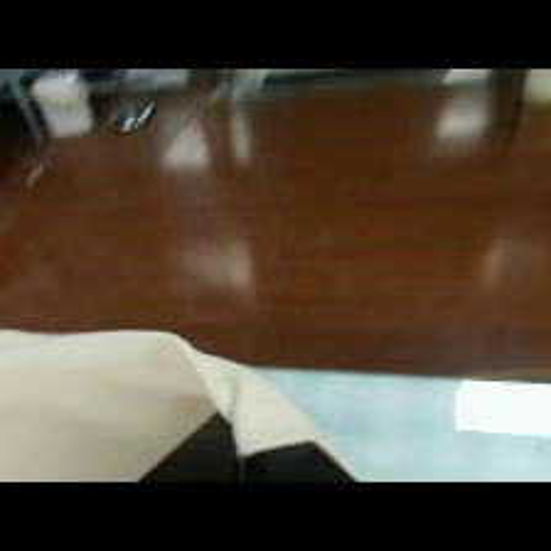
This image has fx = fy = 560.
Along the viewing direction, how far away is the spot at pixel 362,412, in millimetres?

747 millimetres

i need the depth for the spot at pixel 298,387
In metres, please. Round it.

0.79 metres

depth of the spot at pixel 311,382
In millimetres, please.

786 millimetres

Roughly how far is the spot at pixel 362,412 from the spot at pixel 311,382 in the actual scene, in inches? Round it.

3 inches

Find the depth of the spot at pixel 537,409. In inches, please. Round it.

27 inches

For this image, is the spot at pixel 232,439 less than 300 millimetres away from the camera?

yes

